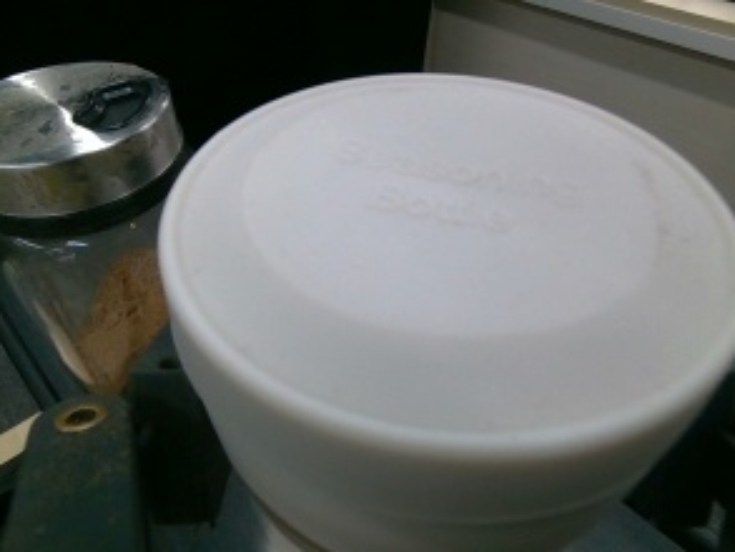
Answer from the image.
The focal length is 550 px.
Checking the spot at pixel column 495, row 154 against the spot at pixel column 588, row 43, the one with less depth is the spot at pixel column 495, row 154.
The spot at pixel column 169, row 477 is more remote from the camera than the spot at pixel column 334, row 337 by 2 cm.
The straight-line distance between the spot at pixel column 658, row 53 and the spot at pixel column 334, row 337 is 155 cm.
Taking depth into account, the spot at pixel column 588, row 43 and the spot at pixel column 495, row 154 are 154 cm apart.
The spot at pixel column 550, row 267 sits 6 cm from the camera.
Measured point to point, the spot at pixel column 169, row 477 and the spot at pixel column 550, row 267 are 6 cm apart.
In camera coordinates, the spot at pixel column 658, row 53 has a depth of 132 cm.
